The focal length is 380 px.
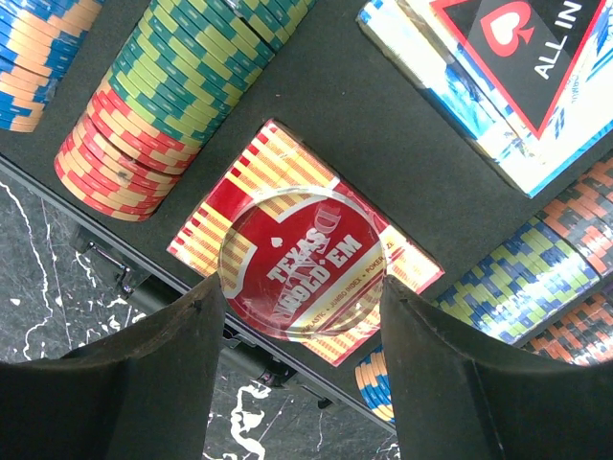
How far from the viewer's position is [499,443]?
0.062 meters

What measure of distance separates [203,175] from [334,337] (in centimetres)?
8.7

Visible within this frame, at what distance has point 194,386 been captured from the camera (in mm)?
105

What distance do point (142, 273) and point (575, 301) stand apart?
0.628 feet

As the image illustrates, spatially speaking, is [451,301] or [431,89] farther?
[451,301]

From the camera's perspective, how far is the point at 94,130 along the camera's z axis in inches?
4.84

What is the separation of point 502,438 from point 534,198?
0.115 metres

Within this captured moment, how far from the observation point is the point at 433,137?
0.137 metres

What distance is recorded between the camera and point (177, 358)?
91mm

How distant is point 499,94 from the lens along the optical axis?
0.119m

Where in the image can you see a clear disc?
[302, 254]

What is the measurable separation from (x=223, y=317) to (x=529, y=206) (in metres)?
0.127

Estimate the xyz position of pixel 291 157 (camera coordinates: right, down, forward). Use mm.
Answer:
(-5, -27, 132)

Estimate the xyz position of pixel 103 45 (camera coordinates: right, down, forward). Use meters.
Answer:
(-0.068, -0.063, 0.125)

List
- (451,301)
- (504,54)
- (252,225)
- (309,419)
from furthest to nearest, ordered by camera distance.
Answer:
(309,419) → (451,301) → (252,225) → (504,54)

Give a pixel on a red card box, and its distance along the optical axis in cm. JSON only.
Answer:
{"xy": [201, 235], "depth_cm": 14.4}

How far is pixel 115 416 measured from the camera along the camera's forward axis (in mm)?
62

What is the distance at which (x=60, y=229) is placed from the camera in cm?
21.0

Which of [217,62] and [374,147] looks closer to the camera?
[217,62]
